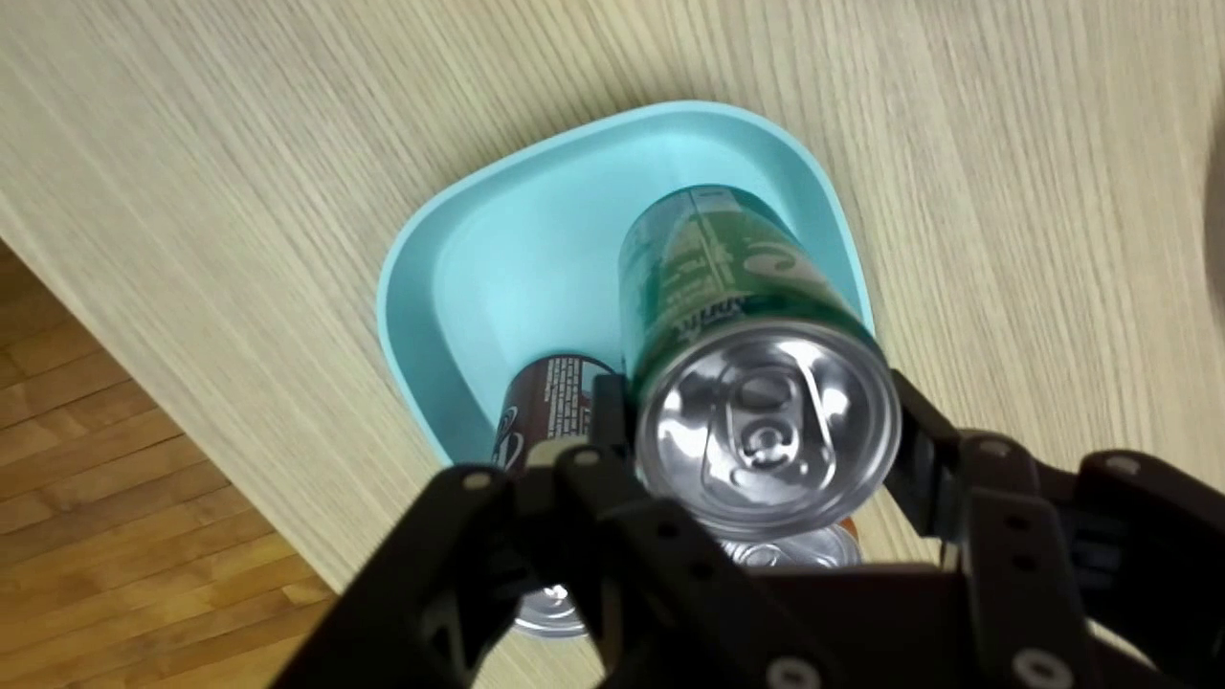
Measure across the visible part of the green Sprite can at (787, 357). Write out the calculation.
Physical span: about 5.1 cm
Endpoints: (628, 375), (877, 347)
Span in the image = sqrt((877 - 628)^2 + (375 - 347)^2) = 251 px
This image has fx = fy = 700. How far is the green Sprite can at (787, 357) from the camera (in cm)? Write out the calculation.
Depth = focal length * physical span / span in the image = 700 * 5.1 / 251 = 14.2 cm
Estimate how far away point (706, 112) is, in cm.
24.8
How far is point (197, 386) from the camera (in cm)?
30.4
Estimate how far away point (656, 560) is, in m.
0.091
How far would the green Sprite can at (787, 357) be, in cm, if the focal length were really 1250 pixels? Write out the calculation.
Depth = focal length * physical span / span in the image = 1250 * 5.1 / 251 = 25.4 cm
